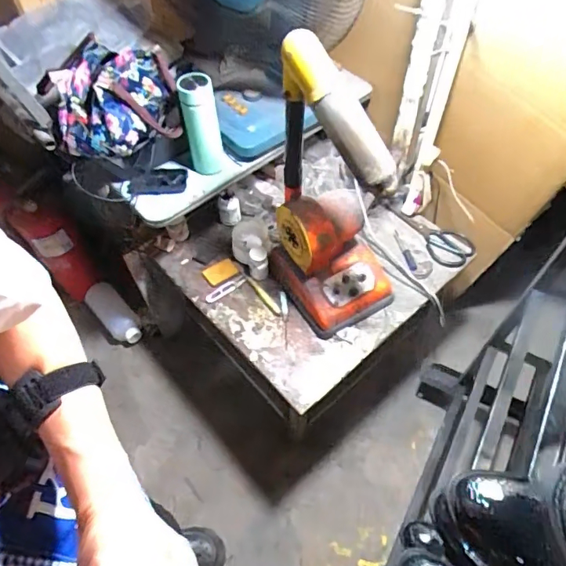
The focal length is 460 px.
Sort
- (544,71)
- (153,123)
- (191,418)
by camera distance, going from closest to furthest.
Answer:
(153,123) → (544,71) → (191,418)

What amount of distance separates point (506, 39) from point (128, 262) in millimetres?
916

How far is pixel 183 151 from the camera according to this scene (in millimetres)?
949

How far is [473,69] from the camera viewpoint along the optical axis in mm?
931

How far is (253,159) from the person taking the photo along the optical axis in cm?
98.6

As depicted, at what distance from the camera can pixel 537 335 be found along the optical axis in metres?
0.848

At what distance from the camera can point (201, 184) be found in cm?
95.0

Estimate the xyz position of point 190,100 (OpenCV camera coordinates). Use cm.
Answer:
(-16.6, -32.6, 82.8)

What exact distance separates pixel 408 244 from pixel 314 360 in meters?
0.361

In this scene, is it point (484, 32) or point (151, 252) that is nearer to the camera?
point (484, 32)

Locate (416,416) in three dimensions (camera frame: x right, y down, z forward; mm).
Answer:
(360, 360, 1246)

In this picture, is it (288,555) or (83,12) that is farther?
(288,555)

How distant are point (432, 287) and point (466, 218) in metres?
0.236

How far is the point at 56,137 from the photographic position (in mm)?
840

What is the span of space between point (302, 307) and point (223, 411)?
472 mm

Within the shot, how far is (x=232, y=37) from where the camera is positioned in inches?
35.69

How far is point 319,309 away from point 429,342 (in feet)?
1.993

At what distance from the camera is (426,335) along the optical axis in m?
1.399

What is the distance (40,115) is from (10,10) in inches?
13.67

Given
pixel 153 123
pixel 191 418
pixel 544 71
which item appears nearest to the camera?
pixel 153 123

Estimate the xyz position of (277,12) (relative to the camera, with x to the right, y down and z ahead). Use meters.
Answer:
(-0.008, -0.445, 0.763)

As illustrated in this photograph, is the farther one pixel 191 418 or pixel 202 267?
pixel 191 418

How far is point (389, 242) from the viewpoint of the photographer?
42.47 inches
